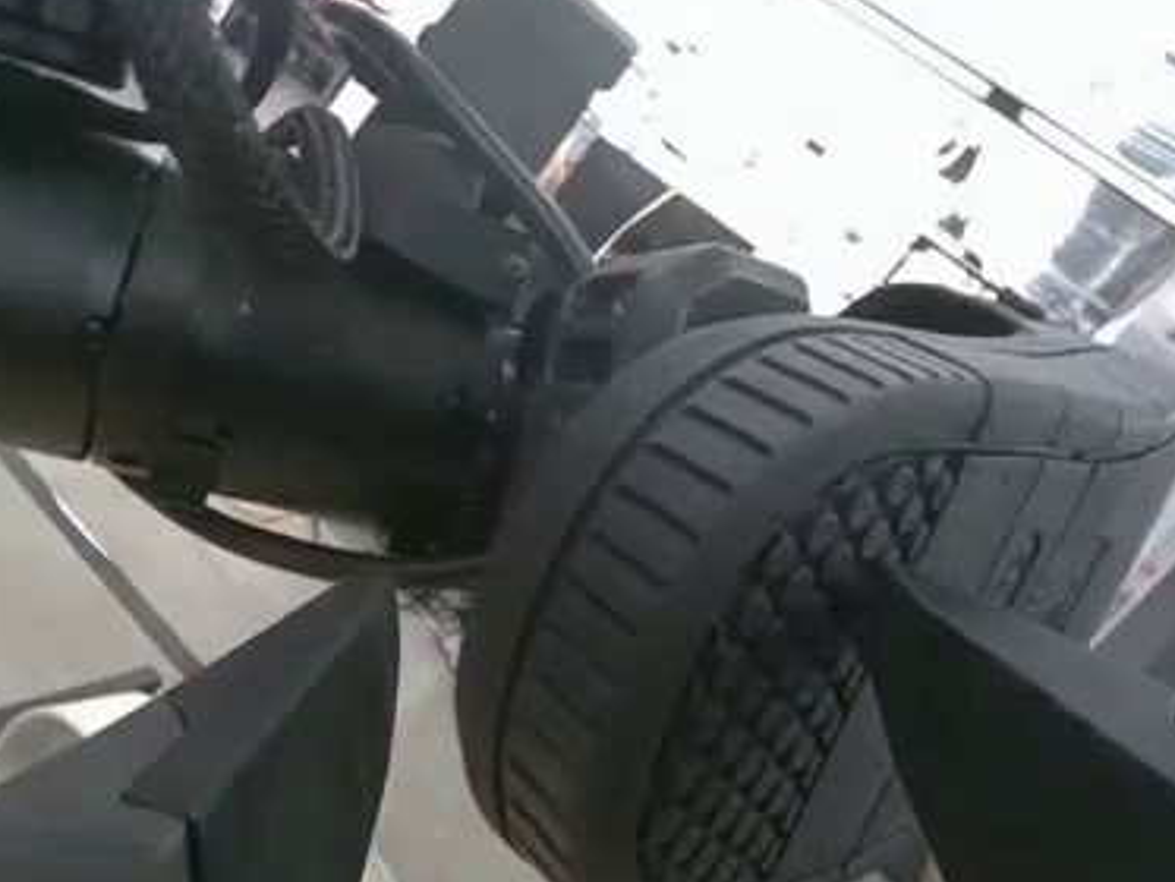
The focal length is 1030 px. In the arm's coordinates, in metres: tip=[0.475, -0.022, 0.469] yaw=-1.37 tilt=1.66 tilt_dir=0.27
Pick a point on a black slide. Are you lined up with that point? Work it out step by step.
Black slide: at (811, 452)
Where the gripper would land, going straight down: (637, 601)
Offset right in the picture ≈ 0.003 m
Offset up in the picture ≈ -0.003 m
Picture right, in the arm's axes = (cos(yaw), sin(yaw)) = (cos(-1.37), sin(-1.37)) = (0.199, -0.980)
Picture up, in the arm's axes = (-sin(yaw), cos(yaw)) = (0.980, 0.199)
Move = offset right × picture right + offset up × picture up = 0.003 × (0.199, -0.980) + (-0.003) × (0.980, 0.199) = (-0.002, -0.004) m
New position = tip + move = (0.475, -0.022) + (-0.002, -0.004) = (0.473, -0.026) m
Distance to move = √((-0.002)² + (-0.004)²) = 0.004 m
Lined up (within 0.02 m)? 0.004 < 0.02, so yes
